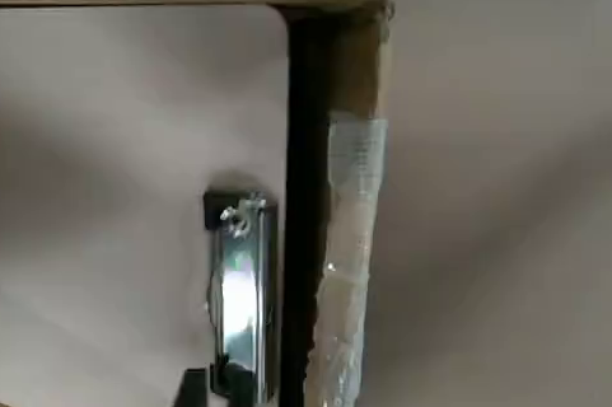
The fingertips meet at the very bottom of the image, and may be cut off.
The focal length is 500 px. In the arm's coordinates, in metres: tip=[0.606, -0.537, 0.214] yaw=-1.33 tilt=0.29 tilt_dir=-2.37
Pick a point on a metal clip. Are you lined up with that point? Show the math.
Metal clip: pixel (241, 218)
Spot straight below the gripper: (196, 202)
Offset right in the image ≈ 0.006 m
Offset up in the image ≈ 0.062 m (measured parallel to the ground, though from here the point appears below the landing spot)
Image right, in the arm's axes = (cos(yaw), sin(yaw)) = (cos(-1.33), sin(-1.33)) = (0.238, -0.971)
Image up, in the arm's axes = (-sin(yaw), cos(yaw)) = (0.971, 0.238)
Move = offset right × image right + offset up × image up = 0.006 × (0.238, -0.971) + 0.062 × (0.971, 0.238) = (0.062, 0.009) m
Goal = tip + move = (0.606, -0.537) + (0.062, 0.009) = (0.668, -0.528) m
Distance to move = √(0.062² + 0.009²) = 0.063 m
Lined up (within 0.02 m)? 0.063 ≥ 0.02, so no
